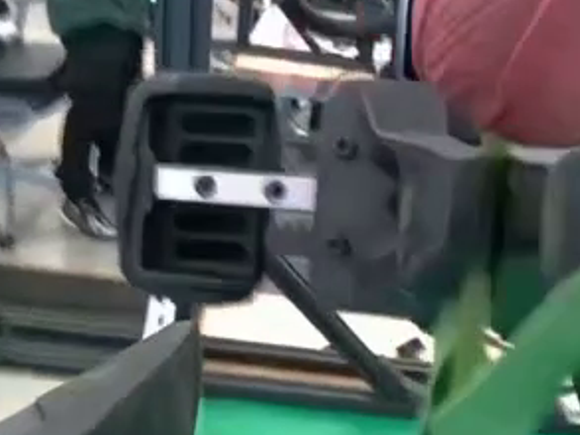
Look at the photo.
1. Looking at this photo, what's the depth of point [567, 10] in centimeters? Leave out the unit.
11.5
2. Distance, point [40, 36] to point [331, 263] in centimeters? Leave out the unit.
265.5
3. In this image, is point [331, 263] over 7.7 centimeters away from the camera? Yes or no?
Yes.
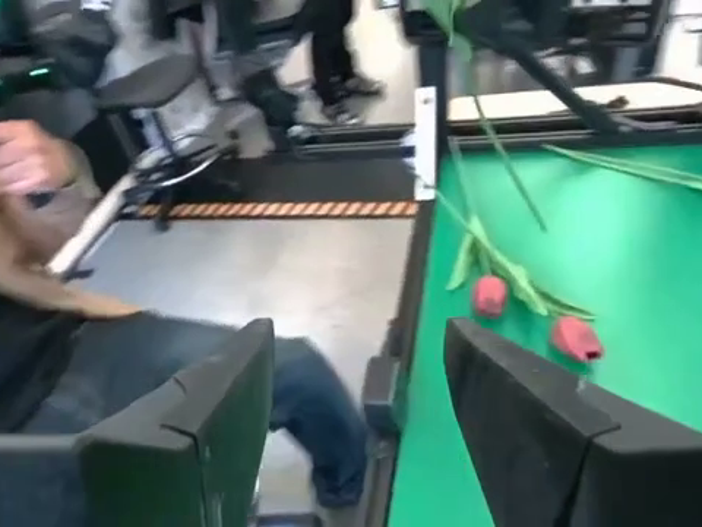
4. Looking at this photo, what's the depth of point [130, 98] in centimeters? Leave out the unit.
204.4
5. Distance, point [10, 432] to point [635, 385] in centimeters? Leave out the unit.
67.5
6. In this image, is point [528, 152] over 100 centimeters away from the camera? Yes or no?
No.
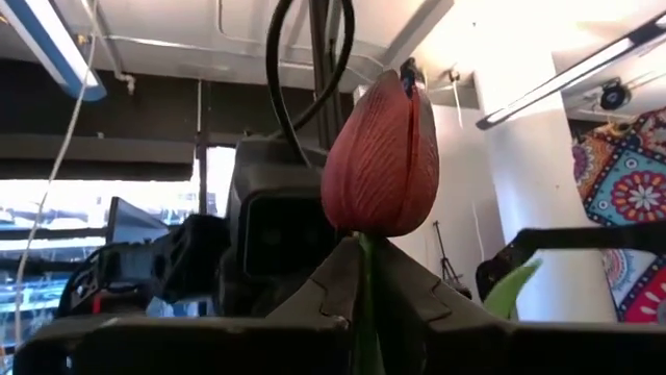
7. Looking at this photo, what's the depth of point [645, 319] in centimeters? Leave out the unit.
133.7
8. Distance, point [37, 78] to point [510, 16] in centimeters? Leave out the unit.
423.7
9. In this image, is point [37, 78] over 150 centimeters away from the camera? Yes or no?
Yes.
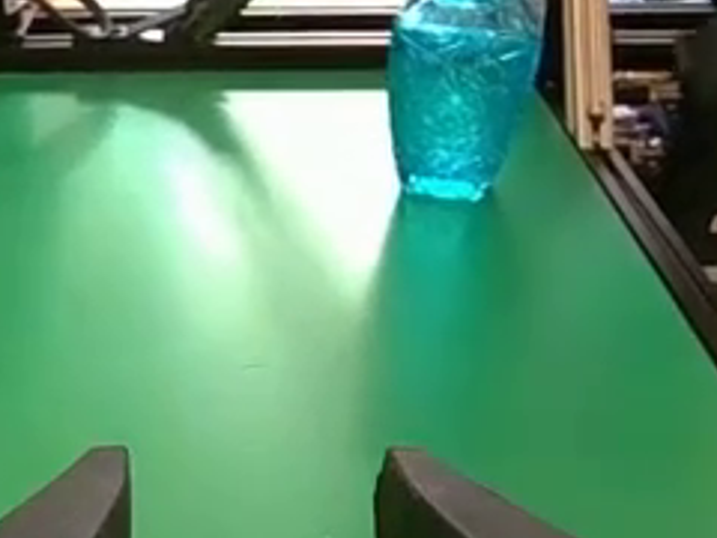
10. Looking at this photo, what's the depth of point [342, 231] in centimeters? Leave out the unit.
49.7
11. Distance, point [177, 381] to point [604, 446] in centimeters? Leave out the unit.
16.5
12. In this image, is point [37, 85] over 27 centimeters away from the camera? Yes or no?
Yes.
